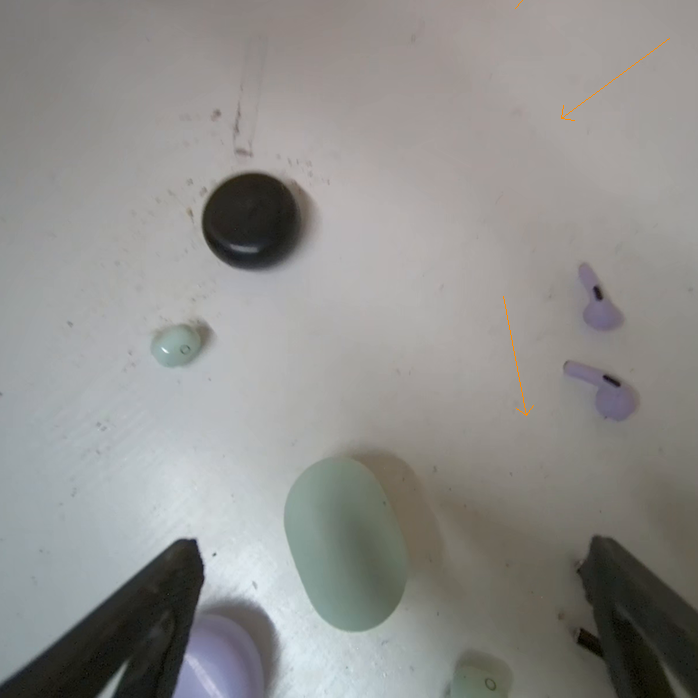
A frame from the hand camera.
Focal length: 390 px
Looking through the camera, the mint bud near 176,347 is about 18.5 centimetres away.
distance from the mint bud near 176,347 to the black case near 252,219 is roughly 6.8 centimetres
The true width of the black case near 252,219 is 4.9 centimetres.
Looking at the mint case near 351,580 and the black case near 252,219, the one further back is the black case.
